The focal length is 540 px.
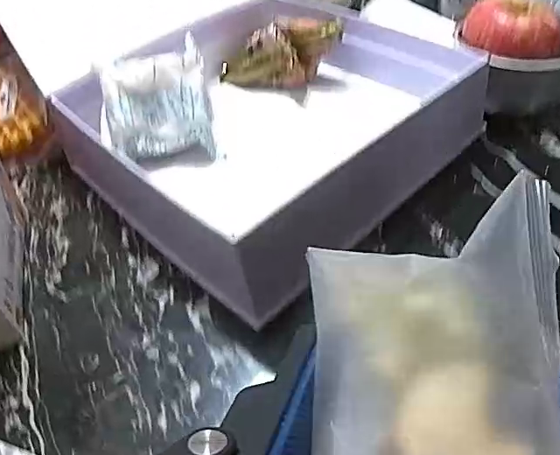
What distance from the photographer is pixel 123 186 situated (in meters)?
0.303

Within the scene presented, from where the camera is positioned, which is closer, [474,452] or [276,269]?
[474,452]

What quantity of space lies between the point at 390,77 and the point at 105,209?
233 millimetres

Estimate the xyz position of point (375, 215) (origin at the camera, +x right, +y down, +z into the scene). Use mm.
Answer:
(54, -7, 300)

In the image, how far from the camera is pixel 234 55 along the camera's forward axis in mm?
451

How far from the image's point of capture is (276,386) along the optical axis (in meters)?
0.101

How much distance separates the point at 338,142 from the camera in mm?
364

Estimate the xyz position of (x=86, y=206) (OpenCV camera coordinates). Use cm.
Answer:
(-13.5, -1.3, 35.4)

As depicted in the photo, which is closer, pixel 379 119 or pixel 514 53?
pixel 514 53

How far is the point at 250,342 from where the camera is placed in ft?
0.851

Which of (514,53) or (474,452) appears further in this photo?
(514,53)

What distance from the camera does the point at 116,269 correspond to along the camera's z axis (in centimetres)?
30.8

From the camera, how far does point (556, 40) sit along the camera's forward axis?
314mm

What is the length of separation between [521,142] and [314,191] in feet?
0.600

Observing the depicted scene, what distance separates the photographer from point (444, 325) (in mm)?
94

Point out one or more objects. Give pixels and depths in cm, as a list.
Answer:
- red apple (514,26): 31.7 cm
- frosted plastic bag (434,396): 9.1 cm
- black marble table (128,335): 27.2 cm
- small crinkled white packet (158,116): 35.3 cm
- open lavender box (346,169): 26.3 cm
- small grey bowl (526,86): 33.3 cm

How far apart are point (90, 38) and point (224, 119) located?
127 millimetres

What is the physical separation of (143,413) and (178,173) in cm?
17.0
